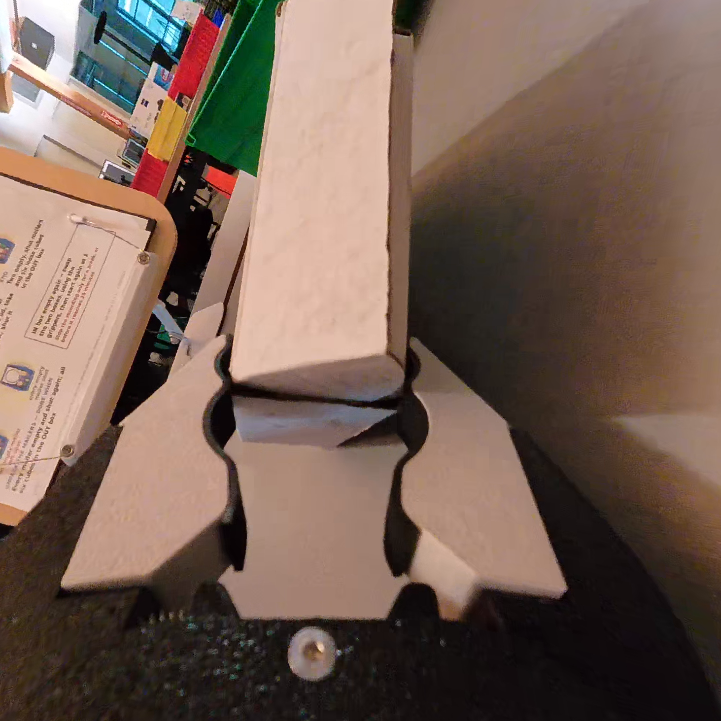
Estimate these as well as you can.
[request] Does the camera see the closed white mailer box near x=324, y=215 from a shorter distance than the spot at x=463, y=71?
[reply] Yes.
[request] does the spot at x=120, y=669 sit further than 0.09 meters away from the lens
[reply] No.
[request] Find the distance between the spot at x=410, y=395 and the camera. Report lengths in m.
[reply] 0.109
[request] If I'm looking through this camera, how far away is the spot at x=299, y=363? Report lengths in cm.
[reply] 9.3
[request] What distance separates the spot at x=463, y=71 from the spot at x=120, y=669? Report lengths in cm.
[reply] 30.3
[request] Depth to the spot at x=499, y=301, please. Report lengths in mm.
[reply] 169
